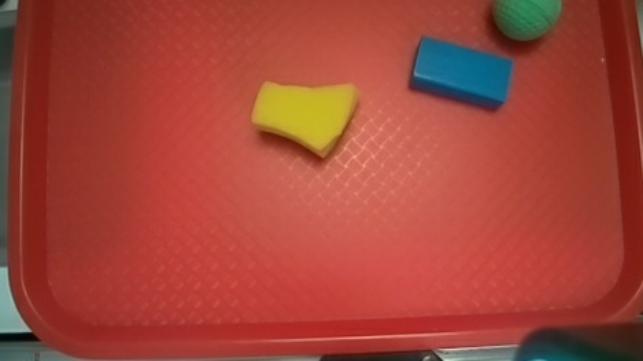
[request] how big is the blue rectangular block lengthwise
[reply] 0.061m
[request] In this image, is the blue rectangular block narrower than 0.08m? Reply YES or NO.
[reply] YES
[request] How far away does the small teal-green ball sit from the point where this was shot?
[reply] 0.268m
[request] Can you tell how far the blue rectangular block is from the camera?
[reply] 0.281m
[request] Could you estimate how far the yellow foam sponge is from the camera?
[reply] 0.270m
